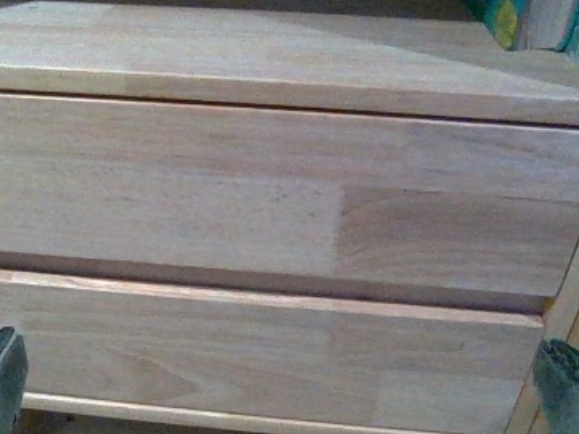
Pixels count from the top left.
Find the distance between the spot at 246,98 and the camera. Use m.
0.408 m
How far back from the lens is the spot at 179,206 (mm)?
449 mm
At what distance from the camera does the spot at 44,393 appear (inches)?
21.8 in
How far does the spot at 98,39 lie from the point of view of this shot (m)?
0.463 m
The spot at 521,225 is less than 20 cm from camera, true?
no
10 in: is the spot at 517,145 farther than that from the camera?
yes
